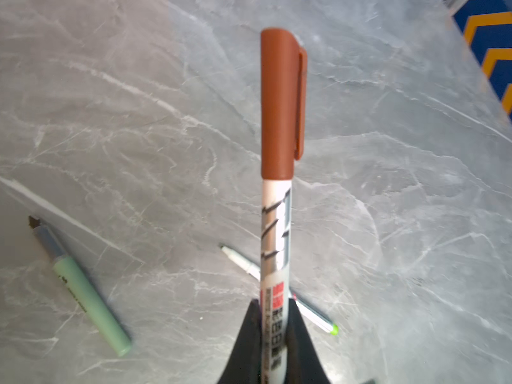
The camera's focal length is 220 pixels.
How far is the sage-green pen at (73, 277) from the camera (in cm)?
16.1
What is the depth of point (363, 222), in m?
0.249
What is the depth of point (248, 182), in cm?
22.5
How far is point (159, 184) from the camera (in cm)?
20.1
